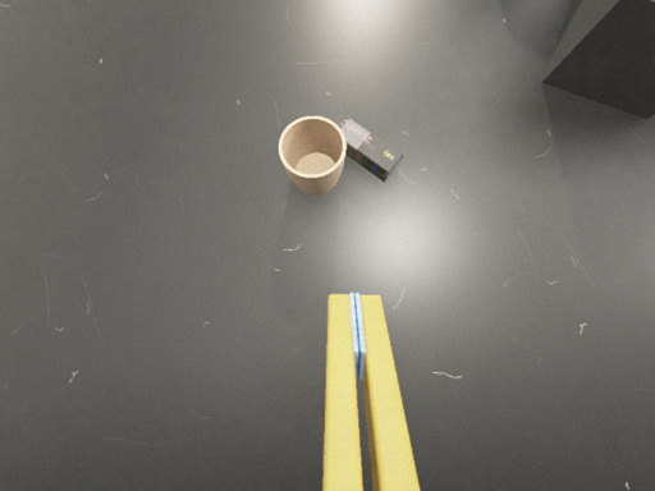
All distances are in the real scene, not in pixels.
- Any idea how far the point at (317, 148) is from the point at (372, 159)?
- 5.0 cm
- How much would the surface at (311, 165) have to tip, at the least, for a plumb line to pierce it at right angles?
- 0 degrees
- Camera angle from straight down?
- 11 degrees
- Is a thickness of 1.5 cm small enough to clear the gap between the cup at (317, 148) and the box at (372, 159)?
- No
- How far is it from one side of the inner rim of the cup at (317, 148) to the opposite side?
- 4.5 cm
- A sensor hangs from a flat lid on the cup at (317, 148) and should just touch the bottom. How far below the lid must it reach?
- 4.3 cm
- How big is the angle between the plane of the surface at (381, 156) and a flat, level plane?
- 1 degree
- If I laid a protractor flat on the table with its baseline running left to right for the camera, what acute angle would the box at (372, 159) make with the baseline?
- 39 degrees
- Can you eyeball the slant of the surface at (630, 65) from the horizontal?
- 90 degrees
